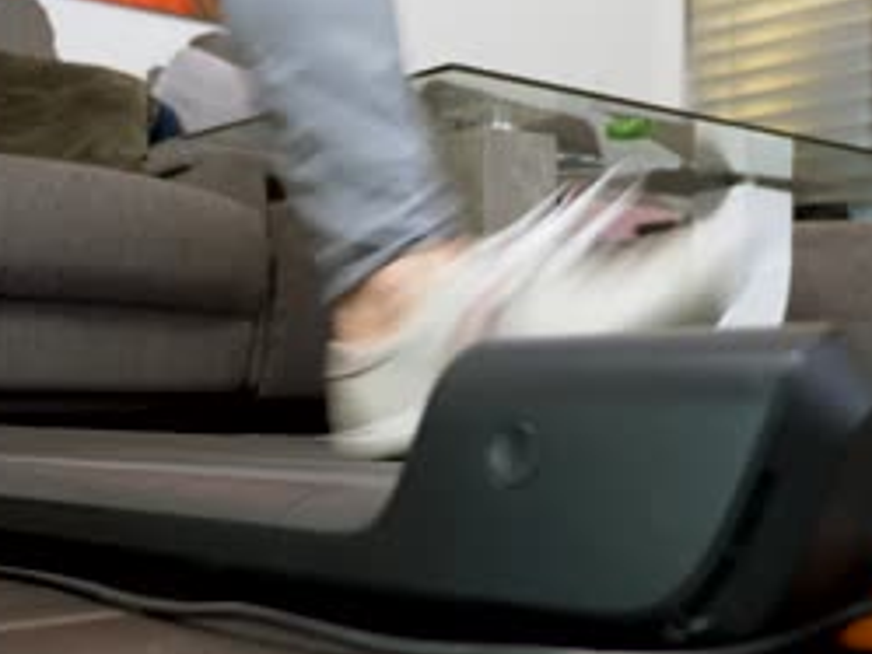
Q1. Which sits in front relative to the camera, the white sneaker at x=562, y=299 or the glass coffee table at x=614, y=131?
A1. white sneaker

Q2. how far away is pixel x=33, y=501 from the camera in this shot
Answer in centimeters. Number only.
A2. 130.1

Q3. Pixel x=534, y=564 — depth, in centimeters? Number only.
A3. 107.4

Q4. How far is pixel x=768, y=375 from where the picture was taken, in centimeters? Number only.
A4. 102.0

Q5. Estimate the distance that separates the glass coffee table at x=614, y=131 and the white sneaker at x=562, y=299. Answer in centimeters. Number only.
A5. 149.6

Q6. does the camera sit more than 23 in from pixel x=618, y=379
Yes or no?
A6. Yes.

